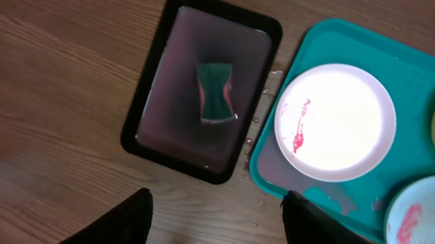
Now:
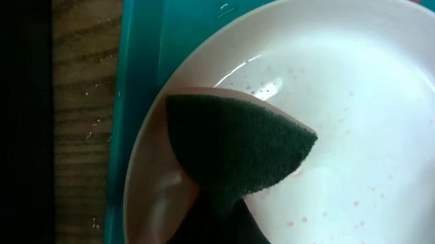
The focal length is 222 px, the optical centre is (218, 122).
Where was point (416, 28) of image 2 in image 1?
[373, 90]
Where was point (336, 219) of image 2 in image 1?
[335, 143]
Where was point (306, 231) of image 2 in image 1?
[324, 144]
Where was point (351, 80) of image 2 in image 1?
[351, 100]
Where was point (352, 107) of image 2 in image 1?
[349, 108]
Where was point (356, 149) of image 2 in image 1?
[348, 122]
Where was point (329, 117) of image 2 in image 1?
[341, 109]
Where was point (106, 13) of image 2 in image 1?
[283, 61]
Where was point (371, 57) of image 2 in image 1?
[359, 95]
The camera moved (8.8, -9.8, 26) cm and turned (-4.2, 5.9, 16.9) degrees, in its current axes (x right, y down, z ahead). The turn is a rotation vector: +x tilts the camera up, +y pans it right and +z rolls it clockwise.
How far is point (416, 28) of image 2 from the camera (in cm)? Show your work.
Same point in image 1: (373, 90)
Lens distortion: small
Corrected for the turn = (373, 90) rotated by (4.2, -5.9, -16.9) degrees = (327, 37)
Disparity in x = 327 - 416 = -89 px
Pixels from centre = 327 - 218 = 109 px
Depth = (focal length * move right - pixels from centre * move ahead) / disparity = (222 * 8.8 - 109 * 26) / (-89) = (1953.6 - 2834) / (-89) = -880.4 / (-89) = 9.9 cm
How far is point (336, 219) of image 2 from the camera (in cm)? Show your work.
Same point in image 1: (335, 143)
Lens distortion: small
Corrected for the turn = (335, 143) rotated by (4.2, -5.9, -16.9) degrees = (306, 96)
Disparity in y = 96 - 219 = -123 px
Pixels from centre = 96 - 122 = -26 px
Depth = (focal length * move down - pixels from centre * move ahead) / disparity = (222 * (-9.8) - (-26) * 26) / (-123) = (-2175.6 - (-676)) / (-123) = -1499.6 / (-123) = 12.2 cm
